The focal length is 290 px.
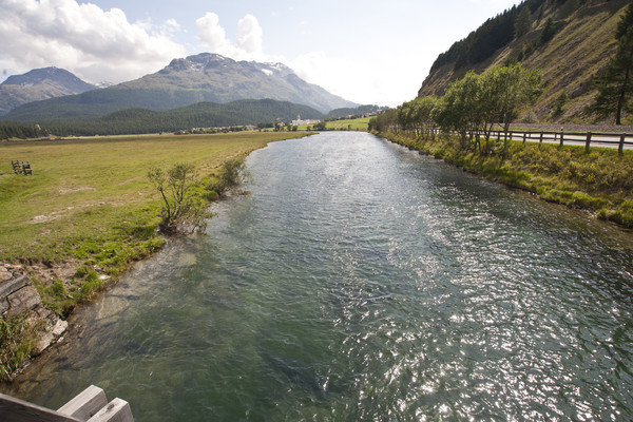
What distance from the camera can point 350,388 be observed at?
1104cm

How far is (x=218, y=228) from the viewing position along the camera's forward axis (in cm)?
2756

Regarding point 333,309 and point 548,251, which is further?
point 548,251

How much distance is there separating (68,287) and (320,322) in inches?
578

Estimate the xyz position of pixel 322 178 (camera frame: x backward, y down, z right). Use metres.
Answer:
(-50.03, -5.62, 1.01)

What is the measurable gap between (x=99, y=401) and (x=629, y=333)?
788 inches

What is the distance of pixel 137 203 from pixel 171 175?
7077 millimetres

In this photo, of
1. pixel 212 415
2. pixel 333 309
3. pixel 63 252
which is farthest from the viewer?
pixel 63 252

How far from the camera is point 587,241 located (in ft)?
71.9

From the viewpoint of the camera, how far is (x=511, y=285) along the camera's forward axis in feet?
56.1

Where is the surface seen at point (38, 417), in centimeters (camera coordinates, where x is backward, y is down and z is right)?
(-315, 227, -305)

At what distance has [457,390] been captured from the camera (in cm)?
1085

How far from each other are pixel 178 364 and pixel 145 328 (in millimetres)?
3559

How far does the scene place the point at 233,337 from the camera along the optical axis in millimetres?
13750

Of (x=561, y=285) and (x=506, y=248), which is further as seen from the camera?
(x=506, y=248)

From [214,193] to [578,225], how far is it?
38.9m

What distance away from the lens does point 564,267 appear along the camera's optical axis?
61.4ft

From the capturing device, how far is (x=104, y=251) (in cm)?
2052

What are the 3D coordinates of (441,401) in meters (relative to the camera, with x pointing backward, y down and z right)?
(-10.48, 6.96, 4.57)

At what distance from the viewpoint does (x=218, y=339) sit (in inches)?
537

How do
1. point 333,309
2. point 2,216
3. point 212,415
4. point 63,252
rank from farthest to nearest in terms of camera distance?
point 2,216, point 63,252, point 333,309, point 212,415

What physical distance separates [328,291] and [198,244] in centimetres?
1286
